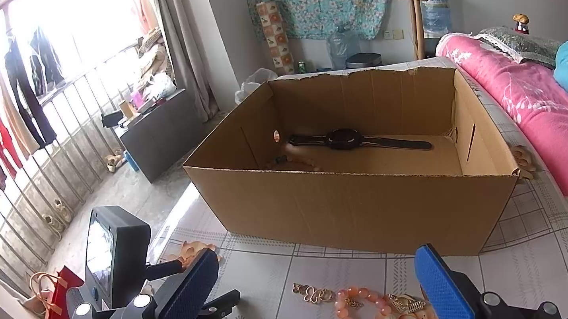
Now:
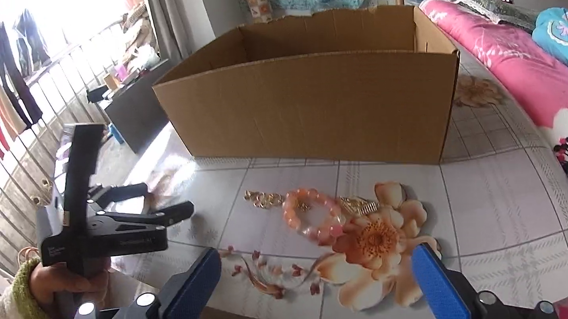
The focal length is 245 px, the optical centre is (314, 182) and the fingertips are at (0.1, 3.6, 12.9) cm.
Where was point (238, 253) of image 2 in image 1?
out of view
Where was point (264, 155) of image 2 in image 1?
[309, 243]
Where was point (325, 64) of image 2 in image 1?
[385, 183]
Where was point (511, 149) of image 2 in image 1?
[543, 234]
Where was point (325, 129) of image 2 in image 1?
[376, 232]
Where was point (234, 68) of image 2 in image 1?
[284, 173]
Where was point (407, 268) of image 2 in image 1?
out of view
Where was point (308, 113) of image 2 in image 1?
[360, 219]
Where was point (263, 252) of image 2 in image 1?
out of view
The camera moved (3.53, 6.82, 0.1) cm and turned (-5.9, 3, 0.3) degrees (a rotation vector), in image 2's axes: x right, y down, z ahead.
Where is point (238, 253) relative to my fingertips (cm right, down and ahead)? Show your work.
Same point in image 1: out of view, so can't triangulate
Estimated depth ≈ 19.3 cm
Right of the camera ≈ -6.4 cm
Down from the camera ≈ 6.0 cm
From the fingertips = (right, down, depth) − fingertips = (-6.4, 6.0, 19.3) − (0.1, 3.6, 12.9) = (-6.5, 2.4, 6.4) cm
Between the fingers? no
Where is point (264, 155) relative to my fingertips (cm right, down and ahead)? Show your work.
Same point in image 1: (309, 243)
Lens distortion: small
With the camera's turn undone = (309, 243) rotated by (5.9, -3, -0.3) degrees = (297, 217)
Parallax in y = 217 − 155 = 62 px
Pixels from centre = 217 − 182 = 35 px
Depth = (focal length × move down − pixels from centre × move ahead) / parallax = (245 × 6.82 − 35 × 0.1) / 62 = (1670.9 − 3.5) / 62 = 1667.4 / 62 = 26.9 cm
Right of the camera = (x − centre x) × depth / focal length = (264 − 314) × 26.9 / 245 = -5.5 cm
Down from the camera = (y − centre y) × depth / focal length = (155 − 182) × 26.9 / 245 = -3.0 cm
From the fingertips = (right, down, depth) − fingertips = (-5.5, -3.0, 26.9) − (0.1, 3.6, 12.9) = (-5.6, -6.6, 14.0) cm
Between the fingers? no
